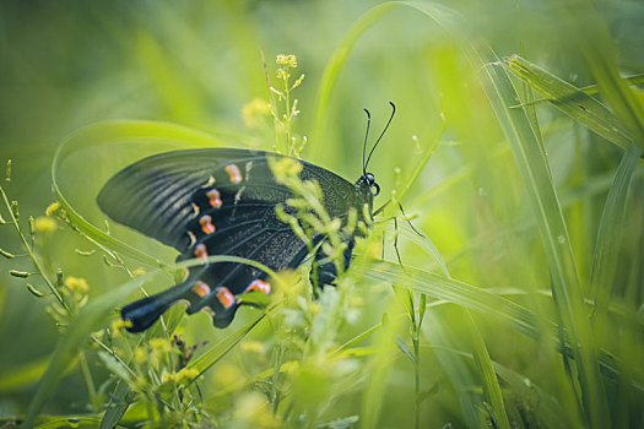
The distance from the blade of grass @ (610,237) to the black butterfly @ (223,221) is 8 cm.
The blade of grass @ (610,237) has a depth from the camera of 12 cm.
